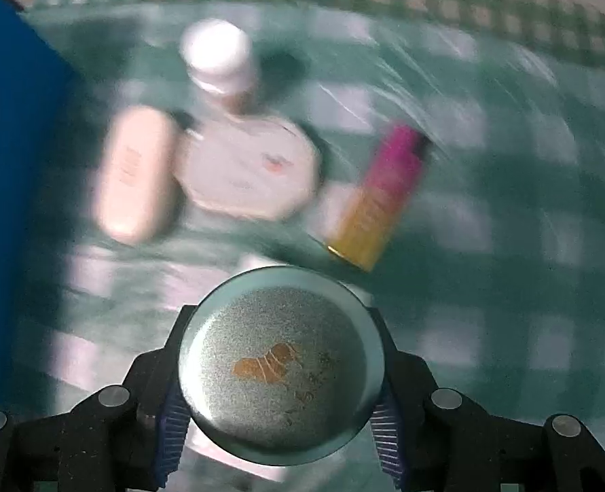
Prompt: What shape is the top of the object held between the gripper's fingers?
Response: It is round.

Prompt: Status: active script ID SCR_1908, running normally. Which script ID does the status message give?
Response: The script ID is SCR_1908.

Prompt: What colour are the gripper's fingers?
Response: The gripper's fingers are mostly black.

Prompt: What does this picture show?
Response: A black gripper holds a round, worn metallic-topped object above a green and white checked cloth, with a bar of soap, a white-capped bottle, a pale flat object and a pink and yellow item lying beyond it.

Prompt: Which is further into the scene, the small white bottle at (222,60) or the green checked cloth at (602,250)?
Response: The green checked cloth is deeper.

